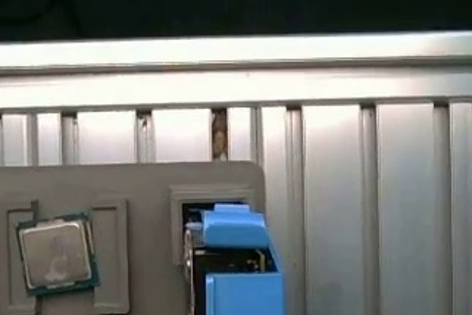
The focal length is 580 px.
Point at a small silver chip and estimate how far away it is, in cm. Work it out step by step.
Location: (55, 245)
Opposite edges: (51, 219), (63, 289)
Size in pixels = sqrt((63 - 51)**2 + (289 - 219)**2) = 71 px
Physical size ~ 3.5 cm
Depth = focal length * physical size / size in pixels = 580 * 3.5 / 71 = 28.6 cm
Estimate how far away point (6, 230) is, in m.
0.29
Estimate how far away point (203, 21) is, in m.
1.14
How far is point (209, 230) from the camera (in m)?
0.15
